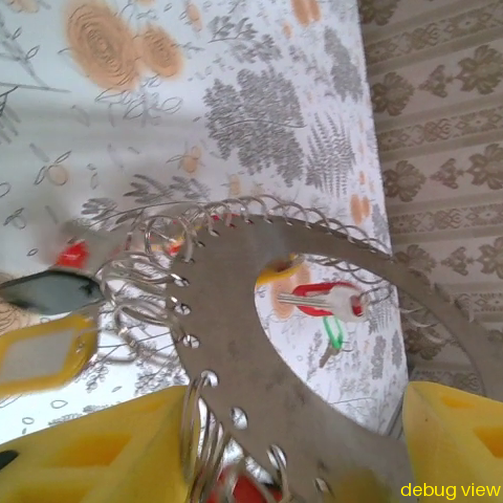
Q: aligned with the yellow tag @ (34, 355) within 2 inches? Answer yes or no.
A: no
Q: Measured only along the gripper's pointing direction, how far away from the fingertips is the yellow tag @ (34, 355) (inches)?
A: 1.9 inches
